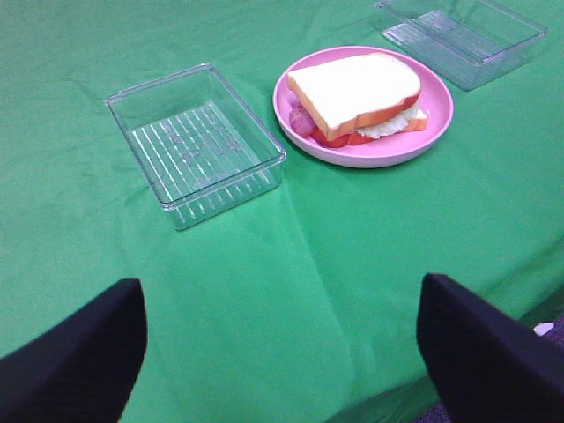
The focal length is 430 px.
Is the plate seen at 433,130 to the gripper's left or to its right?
Right
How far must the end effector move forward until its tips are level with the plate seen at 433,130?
Around 394 millimetres
